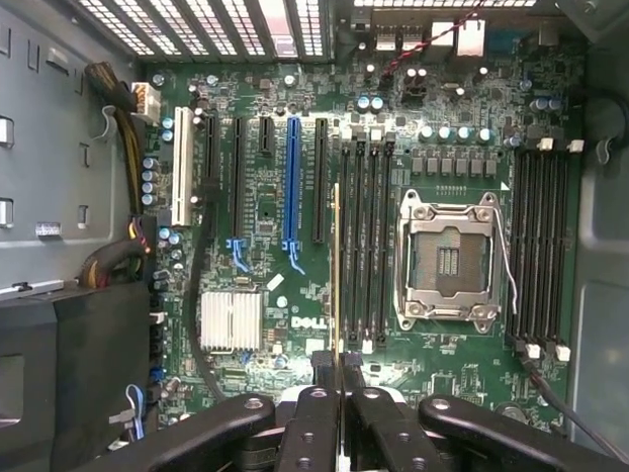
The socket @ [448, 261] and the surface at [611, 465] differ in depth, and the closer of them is the surface at [611, 465].
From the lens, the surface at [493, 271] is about 29 cm away.
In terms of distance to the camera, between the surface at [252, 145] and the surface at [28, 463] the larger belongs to the surface at [252, 145].
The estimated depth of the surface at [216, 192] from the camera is 28 cm.
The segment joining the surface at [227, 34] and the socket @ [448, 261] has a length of 22 cm.
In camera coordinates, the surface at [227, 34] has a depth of 26 cm.
